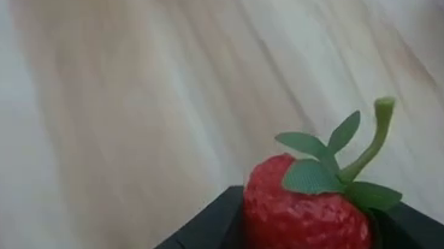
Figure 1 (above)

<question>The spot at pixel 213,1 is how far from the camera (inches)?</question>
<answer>6.0 inches</answer>
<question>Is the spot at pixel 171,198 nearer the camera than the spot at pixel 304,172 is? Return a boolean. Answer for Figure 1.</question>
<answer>false</answer>
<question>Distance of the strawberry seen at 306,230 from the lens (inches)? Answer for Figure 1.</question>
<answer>3.3 inches</answer>
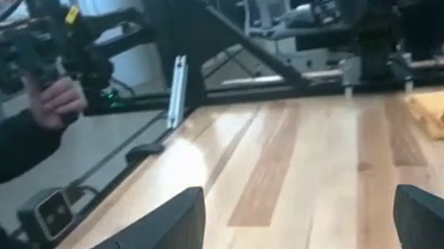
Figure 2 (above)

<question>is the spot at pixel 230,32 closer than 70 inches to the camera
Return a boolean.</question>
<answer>true</answer>
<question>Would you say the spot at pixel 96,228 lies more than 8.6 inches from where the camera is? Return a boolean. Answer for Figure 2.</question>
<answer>true</answer>
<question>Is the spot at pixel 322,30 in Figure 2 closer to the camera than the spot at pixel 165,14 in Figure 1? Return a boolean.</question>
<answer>false</answer>
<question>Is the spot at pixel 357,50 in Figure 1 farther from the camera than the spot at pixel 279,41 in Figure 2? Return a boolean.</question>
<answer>false</answer>
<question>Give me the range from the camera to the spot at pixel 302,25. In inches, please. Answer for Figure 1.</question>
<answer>5.9 inches</answer>
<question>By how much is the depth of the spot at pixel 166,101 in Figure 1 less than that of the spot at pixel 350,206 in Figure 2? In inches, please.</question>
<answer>10.4 inches</answer>
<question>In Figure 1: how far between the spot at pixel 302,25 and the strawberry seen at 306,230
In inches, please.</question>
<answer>3.6 inches</answer>
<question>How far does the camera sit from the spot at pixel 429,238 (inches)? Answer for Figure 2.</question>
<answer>3.2 inches</answer>
